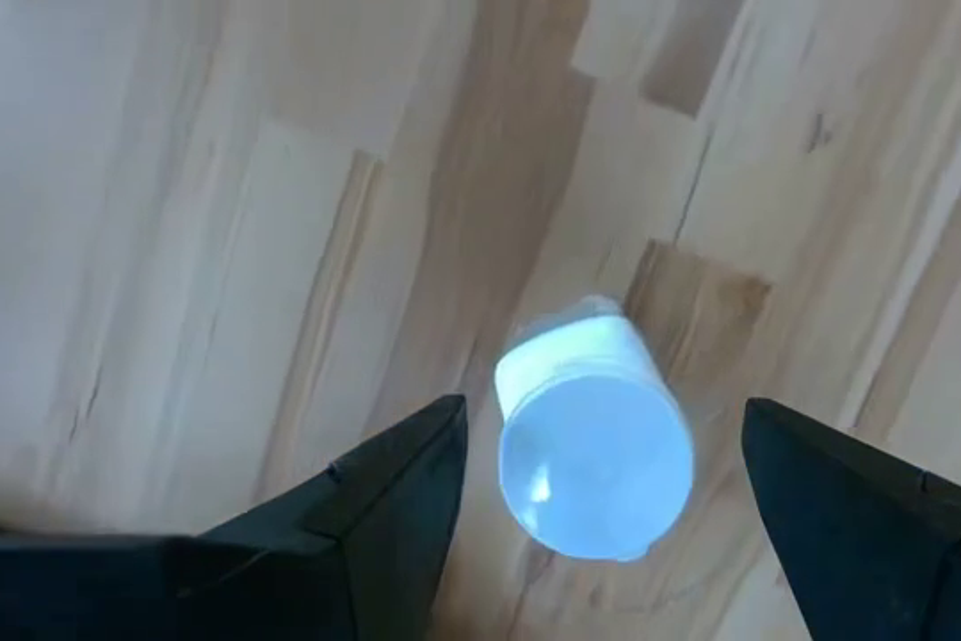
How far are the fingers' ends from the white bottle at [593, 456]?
11 mm.
